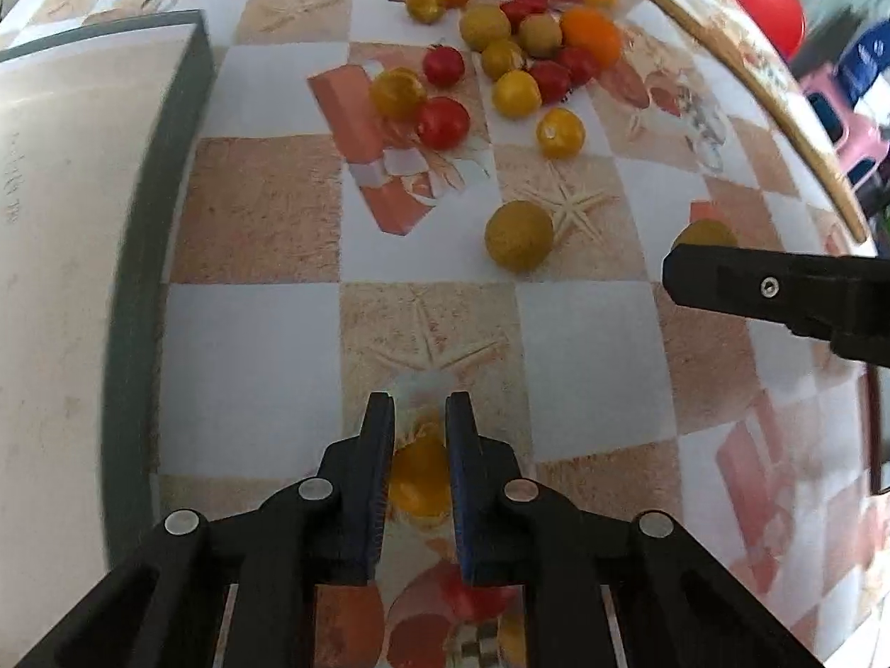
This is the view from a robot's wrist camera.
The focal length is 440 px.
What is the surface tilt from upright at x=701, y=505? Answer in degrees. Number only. 90
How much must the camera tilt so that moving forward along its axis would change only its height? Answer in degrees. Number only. 19
